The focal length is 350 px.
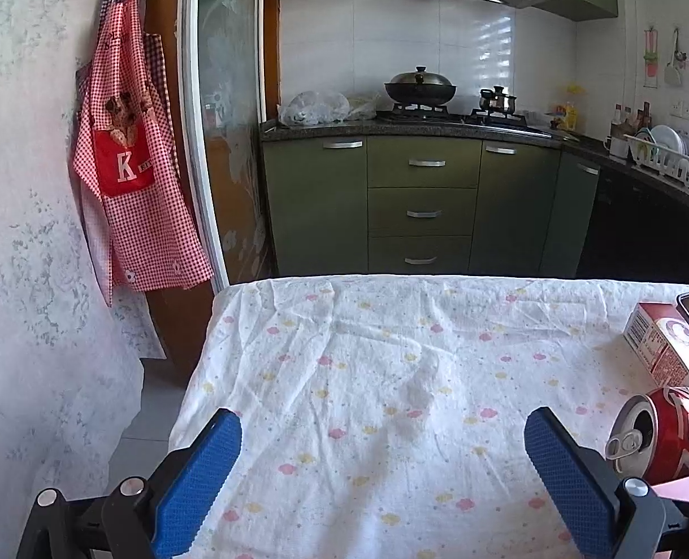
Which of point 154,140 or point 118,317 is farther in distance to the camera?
point 118,317

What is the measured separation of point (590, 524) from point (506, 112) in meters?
1.765

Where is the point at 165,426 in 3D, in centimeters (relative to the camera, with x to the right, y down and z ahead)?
(-60.5, 46.4, 97.2)

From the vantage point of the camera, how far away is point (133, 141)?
66.4 centimetres

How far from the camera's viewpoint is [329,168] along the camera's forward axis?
131.7cm

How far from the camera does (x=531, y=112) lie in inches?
60.61

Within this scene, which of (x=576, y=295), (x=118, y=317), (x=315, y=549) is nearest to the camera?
(x=315, y=549)

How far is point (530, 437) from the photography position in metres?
0.093

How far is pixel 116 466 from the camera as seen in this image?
812mm

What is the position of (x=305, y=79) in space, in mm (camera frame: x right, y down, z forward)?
(-220, -1030, 1579)

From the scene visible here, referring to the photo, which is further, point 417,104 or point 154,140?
point 417,104

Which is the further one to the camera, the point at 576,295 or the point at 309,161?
the point at 309,161

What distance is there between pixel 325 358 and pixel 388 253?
1270 millimetres

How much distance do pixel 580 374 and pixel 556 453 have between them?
0.187 meters

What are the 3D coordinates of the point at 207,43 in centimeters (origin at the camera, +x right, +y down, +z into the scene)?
(-37.5, -63.5, 71.8)

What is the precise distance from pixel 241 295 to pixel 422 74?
4.640ft

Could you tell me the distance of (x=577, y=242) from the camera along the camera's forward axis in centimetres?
122.6

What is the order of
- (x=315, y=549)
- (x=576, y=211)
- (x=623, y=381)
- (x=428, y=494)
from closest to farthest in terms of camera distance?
1. (x=315, y=549)
2. (x=428, y=494)
3. (x=623, y=381)
4. (x=576, y=211)

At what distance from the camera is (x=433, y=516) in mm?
142

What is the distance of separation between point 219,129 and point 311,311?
0.813 metres

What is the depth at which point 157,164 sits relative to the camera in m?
0.668

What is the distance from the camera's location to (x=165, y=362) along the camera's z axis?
1.204 m

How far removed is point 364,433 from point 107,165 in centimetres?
81.3
